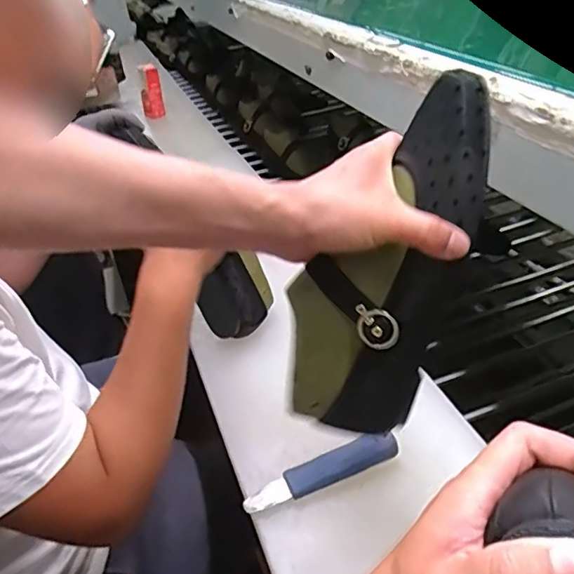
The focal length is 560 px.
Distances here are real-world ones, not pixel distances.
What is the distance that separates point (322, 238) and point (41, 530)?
1.119 feet

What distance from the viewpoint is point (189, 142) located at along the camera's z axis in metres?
1.407

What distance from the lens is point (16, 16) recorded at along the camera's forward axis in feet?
1.746

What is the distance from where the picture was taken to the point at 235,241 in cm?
37.4

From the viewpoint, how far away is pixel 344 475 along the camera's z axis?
21.25 inches

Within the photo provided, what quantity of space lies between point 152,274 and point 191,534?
14.09 inches

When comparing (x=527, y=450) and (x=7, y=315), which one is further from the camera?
(x=7, y=315)

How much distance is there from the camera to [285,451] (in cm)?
58.1

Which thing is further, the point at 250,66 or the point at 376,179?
the point at 250,66

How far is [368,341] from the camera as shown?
0.401 meters

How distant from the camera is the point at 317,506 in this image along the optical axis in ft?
1.719

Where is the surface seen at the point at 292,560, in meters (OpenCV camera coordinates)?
(0.005, 0.241, 0.490)

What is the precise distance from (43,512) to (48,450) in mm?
54

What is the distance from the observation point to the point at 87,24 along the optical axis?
0.697m

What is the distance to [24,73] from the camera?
0.612 metres

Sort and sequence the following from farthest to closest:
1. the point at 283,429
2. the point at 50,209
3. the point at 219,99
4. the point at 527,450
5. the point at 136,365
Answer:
the point at 219,99 → the point at 283,429 → the point at 136,365 → the point at 50,209 → the point at 527,450

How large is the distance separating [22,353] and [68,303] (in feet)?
2.203

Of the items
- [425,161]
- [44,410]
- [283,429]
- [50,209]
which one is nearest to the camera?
[50,209]

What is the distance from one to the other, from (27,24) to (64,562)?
556 millimetres

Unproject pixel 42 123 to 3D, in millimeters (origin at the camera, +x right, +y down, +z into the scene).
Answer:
(-316, -211, 717)

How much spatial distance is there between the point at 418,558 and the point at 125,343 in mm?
354

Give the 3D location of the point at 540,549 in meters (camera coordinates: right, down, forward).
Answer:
(0.104, 0.107, 0.227)

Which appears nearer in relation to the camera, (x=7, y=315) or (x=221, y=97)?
(x=7, y=315)
